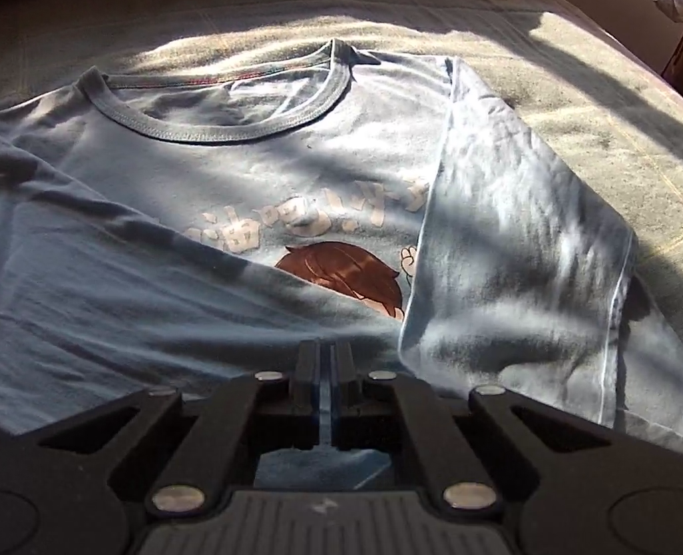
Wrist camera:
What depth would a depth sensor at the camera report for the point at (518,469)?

Maybe 7.1 cm.

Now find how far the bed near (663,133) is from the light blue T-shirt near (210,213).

About 46.0 cm.

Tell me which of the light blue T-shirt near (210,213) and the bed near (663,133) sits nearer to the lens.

The nearer one is the light blue T-shirt.

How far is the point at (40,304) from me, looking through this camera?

It's about 18.9 cm away.

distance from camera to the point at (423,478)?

Depth: 6.8 cm.

